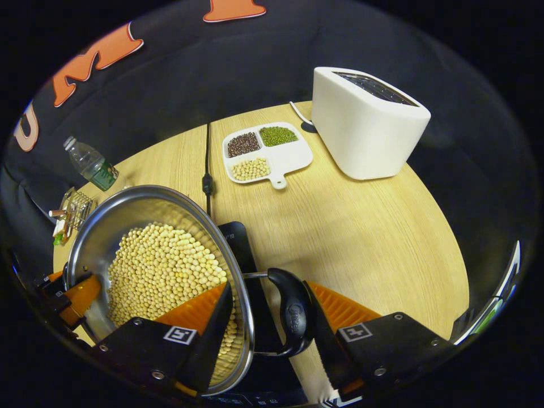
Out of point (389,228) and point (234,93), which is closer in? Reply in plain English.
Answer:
Looks like point (389,228).
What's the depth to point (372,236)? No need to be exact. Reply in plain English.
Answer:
Point (372,236) sits about 22 centimeters away.
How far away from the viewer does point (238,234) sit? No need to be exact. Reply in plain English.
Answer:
I'd say 20 centimeters.
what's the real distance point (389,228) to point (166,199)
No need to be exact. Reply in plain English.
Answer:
Roughly 28 centimeters.
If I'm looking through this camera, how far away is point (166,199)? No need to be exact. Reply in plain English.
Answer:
15 centimeters, roughly.
